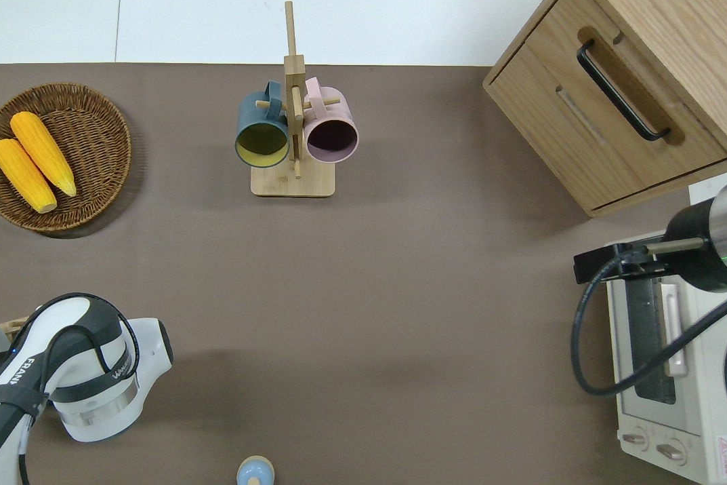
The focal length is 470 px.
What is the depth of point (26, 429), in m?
0.44
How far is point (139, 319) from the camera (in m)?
0.67
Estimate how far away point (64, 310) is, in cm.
52.8
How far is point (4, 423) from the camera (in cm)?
41.6
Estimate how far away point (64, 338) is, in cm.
49.9
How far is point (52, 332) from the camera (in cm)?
50.4
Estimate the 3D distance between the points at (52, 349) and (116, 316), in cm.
8.0
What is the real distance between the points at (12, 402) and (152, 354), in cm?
20.5
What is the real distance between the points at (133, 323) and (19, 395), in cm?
22.1
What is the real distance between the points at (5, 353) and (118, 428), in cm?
21.7
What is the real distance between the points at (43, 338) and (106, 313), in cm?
6.7
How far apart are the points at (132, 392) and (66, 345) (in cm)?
11.6
